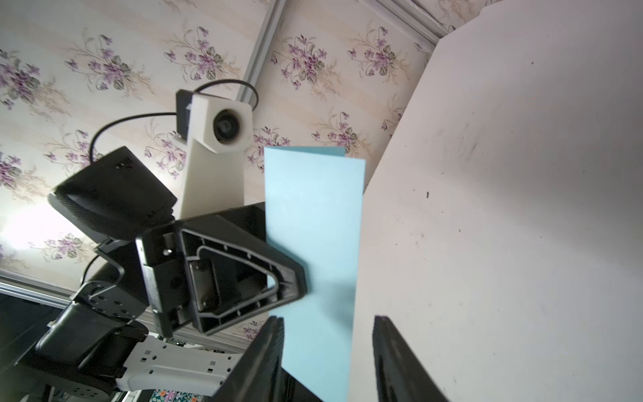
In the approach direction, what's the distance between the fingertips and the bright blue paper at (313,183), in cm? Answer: 3.5 centimetres
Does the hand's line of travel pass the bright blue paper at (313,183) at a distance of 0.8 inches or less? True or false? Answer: False
